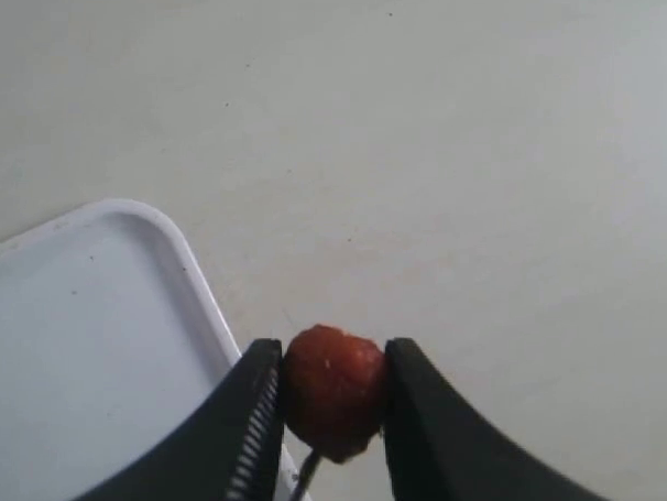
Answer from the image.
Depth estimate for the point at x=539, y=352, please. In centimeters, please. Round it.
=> about 27 cm
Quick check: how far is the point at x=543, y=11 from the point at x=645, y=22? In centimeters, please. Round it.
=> about 5 cm
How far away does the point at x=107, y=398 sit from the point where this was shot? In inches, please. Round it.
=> about 10 in
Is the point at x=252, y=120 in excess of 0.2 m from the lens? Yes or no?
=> yes
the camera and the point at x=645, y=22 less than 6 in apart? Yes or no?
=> no
